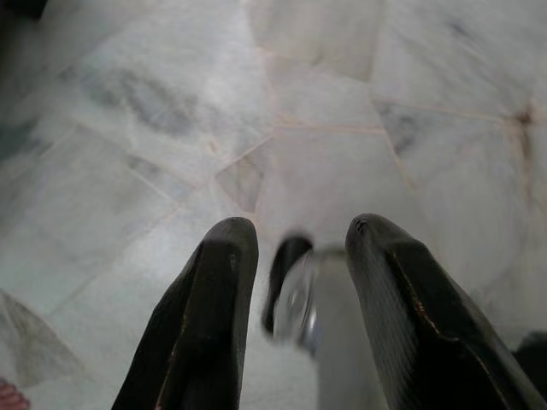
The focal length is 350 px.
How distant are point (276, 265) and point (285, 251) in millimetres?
28

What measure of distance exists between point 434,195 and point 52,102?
769mm

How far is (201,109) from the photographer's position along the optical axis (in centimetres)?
65.9

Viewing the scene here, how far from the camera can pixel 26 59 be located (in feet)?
2.32

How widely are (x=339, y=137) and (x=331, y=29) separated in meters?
0.21

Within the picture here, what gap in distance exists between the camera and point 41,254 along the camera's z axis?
660mm

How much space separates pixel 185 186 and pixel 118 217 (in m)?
0.14

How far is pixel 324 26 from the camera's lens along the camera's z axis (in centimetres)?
66.3

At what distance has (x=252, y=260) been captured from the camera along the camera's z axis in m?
0.09

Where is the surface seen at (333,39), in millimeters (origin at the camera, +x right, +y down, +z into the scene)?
(112, -316, 663)

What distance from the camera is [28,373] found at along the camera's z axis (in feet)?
2.18

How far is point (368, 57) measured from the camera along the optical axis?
0.67 metres

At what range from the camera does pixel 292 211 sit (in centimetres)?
66.3

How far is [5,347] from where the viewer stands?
66.5 centimetres

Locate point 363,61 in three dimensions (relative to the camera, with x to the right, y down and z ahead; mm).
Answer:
(170, -274, 665)

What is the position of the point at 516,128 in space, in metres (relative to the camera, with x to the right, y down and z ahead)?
(0.482, -0.151, 0.686)

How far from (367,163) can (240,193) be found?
250 millimetres

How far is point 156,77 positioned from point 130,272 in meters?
0.38
